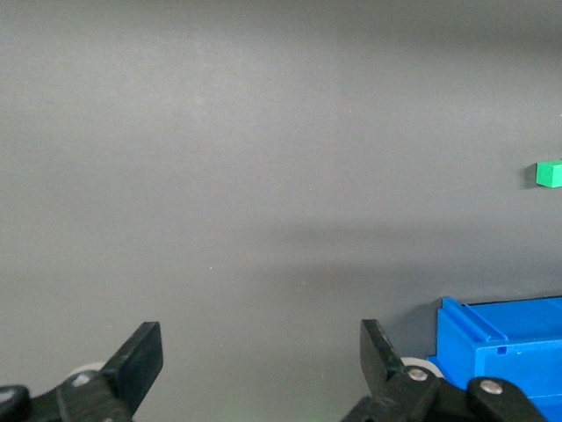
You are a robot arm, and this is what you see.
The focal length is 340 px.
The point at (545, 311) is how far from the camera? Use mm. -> 557
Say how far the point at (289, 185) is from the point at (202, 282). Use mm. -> 220
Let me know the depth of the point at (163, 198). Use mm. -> 547
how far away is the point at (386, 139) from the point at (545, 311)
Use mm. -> 388
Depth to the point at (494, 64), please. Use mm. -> 526
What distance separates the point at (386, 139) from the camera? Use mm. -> 542
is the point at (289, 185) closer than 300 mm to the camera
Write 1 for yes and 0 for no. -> 0
